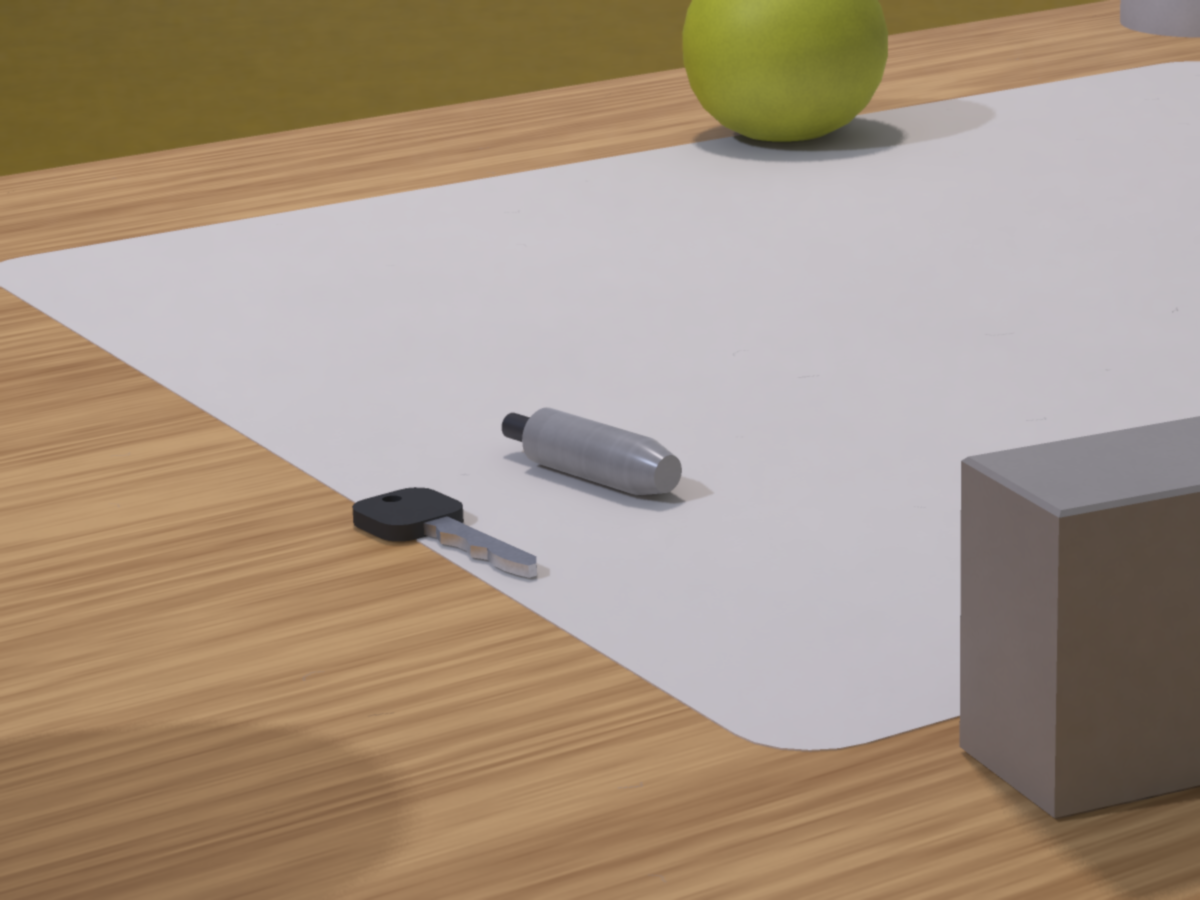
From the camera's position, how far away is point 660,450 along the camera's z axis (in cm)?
59.9

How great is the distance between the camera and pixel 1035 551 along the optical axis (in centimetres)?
45.1

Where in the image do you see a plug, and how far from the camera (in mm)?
(595,451), 606 mm

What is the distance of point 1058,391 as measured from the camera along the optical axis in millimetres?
661

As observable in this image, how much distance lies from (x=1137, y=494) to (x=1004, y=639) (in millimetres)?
33

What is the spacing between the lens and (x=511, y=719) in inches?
19.79

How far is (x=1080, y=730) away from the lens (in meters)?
0.456

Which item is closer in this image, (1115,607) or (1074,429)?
(1115,607)

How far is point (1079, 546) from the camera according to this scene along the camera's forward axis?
446 millimetres

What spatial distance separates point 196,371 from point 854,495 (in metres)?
0.175

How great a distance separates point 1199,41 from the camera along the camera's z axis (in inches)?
40.36

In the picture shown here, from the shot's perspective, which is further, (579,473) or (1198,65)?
(1198,65)

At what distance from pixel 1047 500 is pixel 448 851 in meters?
0.105

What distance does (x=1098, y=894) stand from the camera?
0.436m

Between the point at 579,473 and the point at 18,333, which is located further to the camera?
the point at 18,333

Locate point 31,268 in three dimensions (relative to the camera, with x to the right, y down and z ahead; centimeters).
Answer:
(-14.9, -4.8, 79.0)

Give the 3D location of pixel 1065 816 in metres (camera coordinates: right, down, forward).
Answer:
(0.071, 0.056, 0.460)

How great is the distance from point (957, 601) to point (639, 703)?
0.233ft
